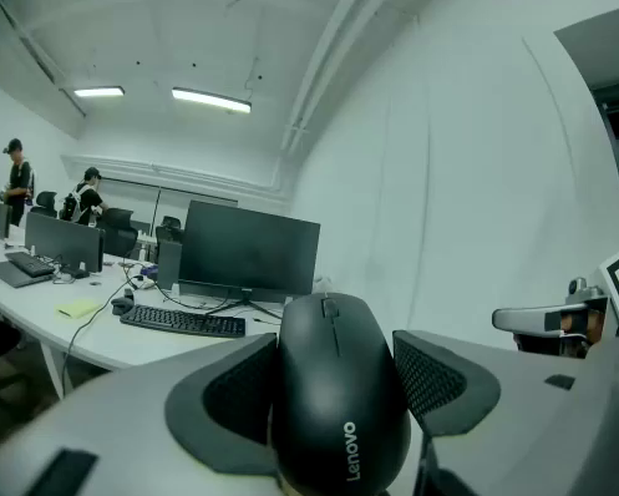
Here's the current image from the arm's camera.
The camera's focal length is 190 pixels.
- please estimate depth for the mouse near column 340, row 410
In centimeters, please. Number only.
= 6.6
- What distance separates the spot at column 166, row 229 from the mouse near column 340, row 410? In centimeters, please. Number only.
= 330.8
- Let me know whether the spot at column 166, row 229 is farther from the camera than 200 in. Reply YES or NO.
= NO
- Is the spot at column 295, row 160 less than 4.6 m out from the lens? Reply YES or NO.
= YES
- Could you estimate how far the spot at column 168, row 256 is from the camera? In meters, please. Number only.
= 0.810
